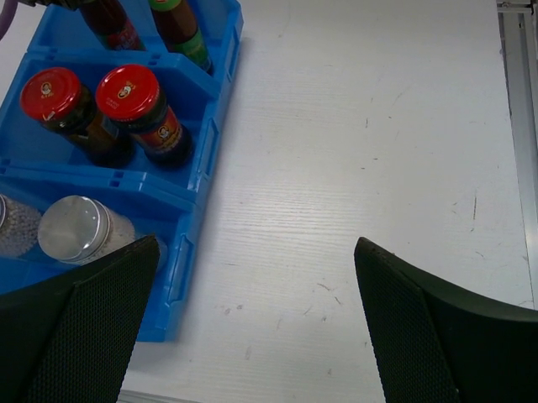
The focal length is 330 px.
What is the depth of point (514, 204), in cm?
39.9
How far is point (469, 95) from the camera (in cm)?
45.2
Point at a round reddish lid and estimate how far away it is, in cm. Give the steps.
Pixel: (51, 94)
Endpoints: (24, 112), (77, 77)
Size in pixels = √((77 − 24)² + (112 − 77)²) = 64 px
Physical size ≈ 6.5 cm
Distance from the camera = focal length × physical size ÷ size in pixels = 330 × 6.5 ÷ 64 = 33.5 cm
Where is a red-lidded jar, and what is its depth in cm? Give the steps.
Pixel: (129, 96)
Endpoints: (130, 133), (166, 98)
Size in pixels = √((166 − 130)² + (133 − 98)²) = 50 px
Physical size ≈ 5.4 cm
Distance from the camera = focal length × physical size ÷ size in pixels = 330 × 5.4 ÷ 50 = 35.6 cm
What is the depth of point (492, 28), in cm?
48.3
